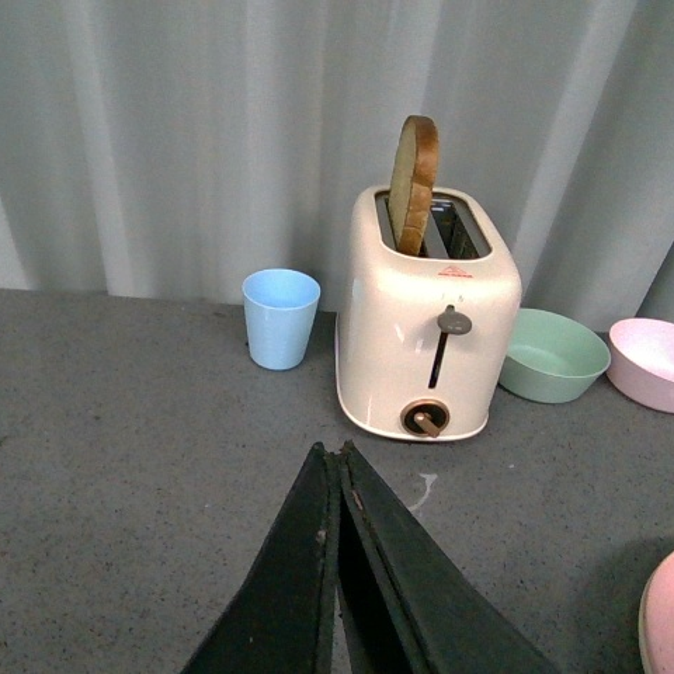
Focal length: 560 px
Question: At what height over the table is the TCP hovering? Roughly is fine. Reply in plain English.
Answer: The drop is 28 cm.

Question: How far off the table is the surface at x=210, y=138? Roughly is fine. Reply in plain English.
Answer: It's 20 cm up.

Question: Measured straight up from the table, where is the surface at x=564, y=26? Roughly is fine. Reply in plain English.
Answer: Its height is 32 cm.

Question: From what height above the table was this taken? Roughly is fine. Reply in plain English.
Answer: It's 35 cm up.

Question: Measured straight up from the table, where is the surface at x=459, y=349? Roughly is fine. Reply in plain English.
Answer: Its height is 12 cm.

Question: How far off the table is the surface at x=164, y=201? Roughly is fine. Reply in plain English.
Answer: It's 12 cm up.

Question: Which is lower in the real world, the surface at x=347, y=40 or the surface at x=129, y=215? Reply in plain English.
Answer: It's the surface at x=129, y=215.

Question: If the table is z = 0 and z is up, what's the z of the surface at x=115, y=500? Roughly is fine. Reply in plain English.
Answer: Its height is 0 cm.

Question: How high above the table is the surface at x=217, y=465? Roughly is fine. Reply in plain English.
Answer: Its height is 0 cm.

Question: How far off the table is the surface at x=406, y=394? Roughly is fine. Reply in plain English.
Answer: Its height is 7 cm.

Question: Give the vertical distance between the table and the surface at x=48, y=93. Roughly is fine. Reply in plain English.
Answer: It's 23 cm up.

